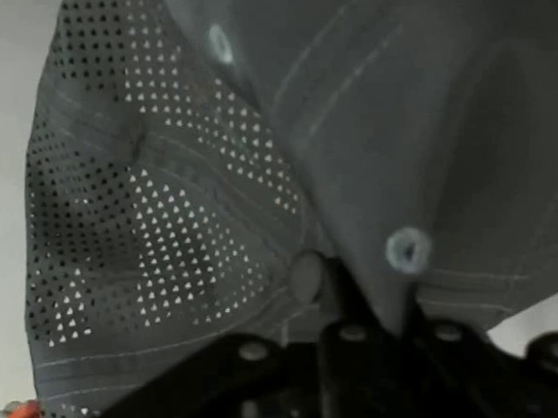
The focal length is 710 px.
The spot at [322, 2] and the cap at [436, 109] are 3.3 centimetres apart.
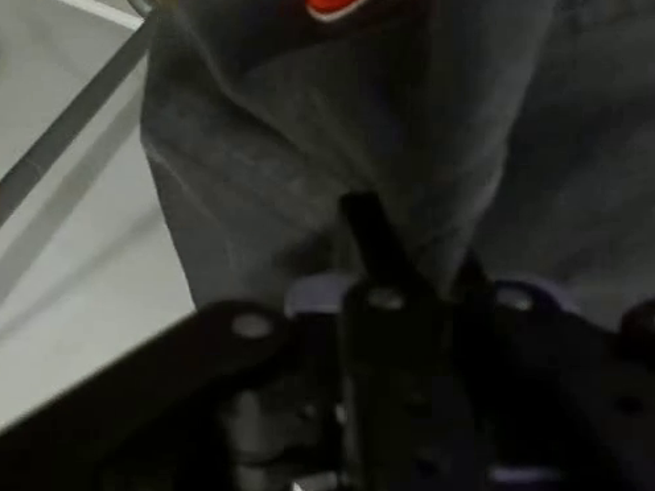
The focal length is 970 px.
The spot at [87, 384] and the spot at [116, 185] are 109.2 centimetres apart.
